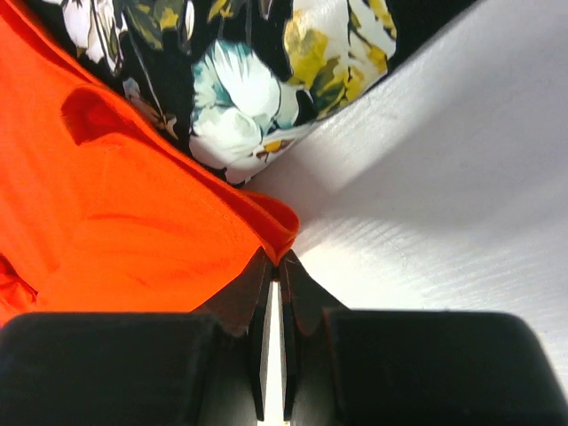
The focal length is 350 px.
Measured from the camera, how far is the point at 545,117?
0.099 m

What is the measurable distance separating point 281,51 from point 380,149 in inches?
2.10

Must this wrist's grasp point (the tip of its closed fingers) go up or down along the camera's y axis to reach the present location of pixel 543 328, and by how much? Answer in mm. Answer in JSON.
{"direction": "down", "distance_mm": 27}

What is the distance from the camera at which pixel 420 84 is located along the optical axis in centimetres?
11.0

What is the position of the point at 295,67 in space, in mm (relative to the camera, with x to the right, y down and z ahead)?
(4, -39, 95)

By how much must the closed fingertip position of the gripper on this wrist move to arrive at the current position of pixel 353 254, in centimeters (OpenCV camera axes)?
(3.5, 0.0, 0.9)

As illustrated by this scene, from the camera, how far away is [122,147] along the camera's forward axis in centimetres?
15.3

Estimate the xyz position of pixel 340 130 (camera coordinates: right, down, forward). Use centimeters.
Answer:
(2.2, -3.0, 13.0)

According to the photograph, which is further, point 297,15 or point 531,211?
point 531,211

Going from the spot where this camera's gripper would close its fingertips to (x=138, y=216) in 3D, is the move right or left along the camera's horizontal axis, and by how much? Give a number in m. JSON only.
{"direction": "left", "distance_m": 0.069}

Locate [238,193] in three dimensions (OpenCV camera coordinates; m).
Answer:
(-0.017, -0.007, 0.138)

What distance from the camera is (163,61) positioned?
0.118 metres

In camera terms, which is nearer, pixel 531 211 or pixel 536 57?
pixel 536 57

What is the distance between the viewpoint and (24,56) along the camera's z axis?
147 mm

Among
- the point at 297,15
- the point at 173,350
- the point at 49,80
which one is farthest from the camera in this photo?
the point at 49,80

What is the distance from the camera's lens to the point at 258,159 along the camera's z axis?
127 mm

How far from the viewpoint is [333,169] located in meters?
0.140

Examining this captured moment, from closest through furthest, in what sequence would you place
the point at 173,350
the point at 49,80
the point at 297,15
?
the point at 173,350 → the point at 297,15 → the point at 49,80

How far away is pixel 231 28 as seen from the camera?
0.321 feet

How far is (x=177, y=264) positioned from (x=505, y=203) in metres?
0.146

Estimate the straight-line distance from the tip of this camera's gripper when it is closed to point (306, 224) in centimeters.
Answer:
2.3

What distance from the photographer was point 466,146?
11.3 cm

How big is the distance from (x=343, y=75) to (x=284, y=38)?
0.062 ft

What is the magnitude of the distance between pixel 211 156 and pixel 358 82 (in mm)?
59

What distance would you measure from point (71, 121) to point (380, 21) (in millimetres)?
120

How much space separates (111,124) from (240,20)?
0.245ft

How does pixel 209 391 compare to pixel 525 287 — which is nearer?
pixel 209 391
